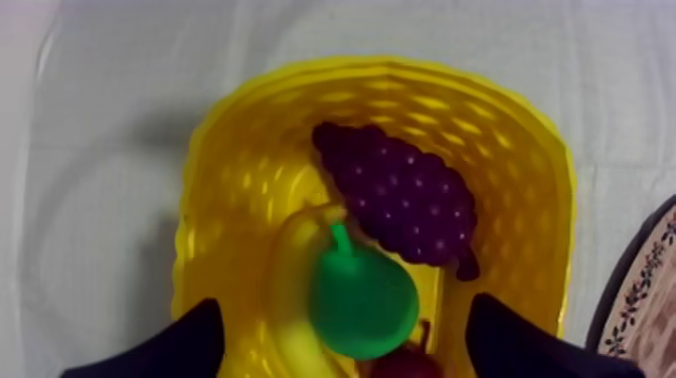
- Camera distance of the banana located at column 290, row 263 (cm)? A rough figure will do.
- Roughly 25 centimeters.
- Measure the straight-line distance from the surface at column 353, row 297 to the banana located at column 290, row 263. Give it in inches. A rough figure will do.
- Approximately 2 inches.
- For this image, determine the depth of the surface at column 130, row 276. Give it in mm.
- Estimated at 299 millimeters.
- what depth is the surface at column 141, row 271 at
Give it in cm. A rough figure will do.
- That's 30 centimeters.
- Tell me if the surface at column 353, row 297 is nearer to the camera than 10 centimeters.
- Nope.
